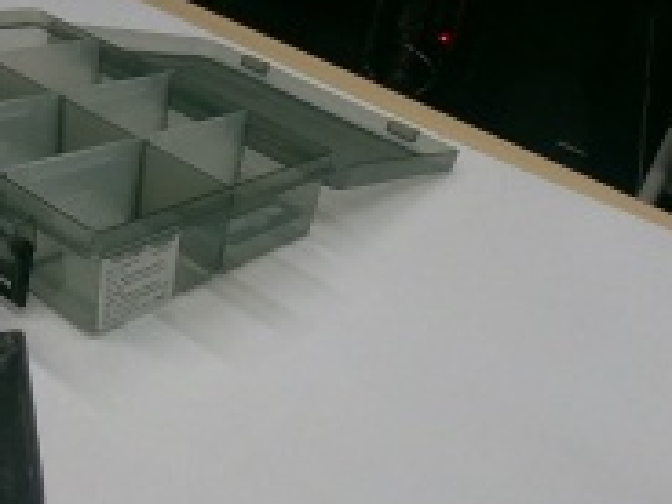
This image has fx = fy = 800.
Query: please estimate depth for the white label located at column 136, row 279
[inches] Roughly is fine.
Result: 10 in
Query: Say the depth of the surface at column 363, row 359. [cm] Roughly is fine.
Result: 28 cm
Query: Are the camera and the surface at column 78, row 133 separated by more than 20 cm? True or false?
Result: true
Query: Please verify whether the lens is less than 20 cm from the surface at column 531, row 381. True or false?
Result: false
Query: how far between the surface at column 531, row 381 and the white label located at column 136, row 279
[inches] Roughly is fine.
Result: 6 in
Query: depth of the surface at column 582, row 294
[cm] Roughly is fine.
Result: 36 cm
